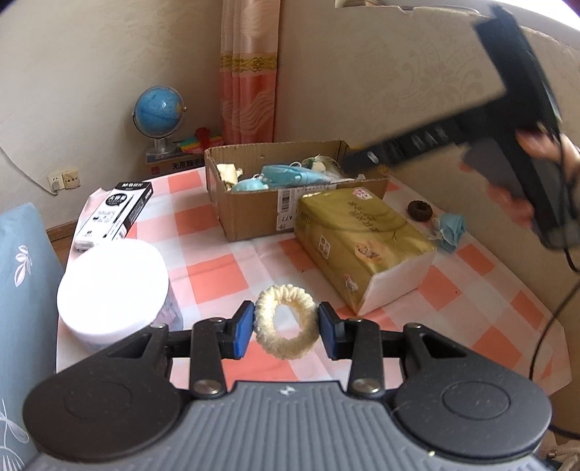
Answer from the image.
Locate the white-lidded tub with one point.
112,286
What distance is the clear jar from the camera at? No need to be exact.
No clear jar in view
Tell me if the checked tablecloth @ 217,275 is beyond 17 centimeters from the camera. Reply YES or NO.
YES
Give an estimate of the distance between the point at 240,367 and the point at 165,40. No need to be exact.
123 centimeters
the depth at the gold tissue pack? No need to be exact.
25 centimeters
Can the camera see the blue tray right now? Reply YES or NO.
NO
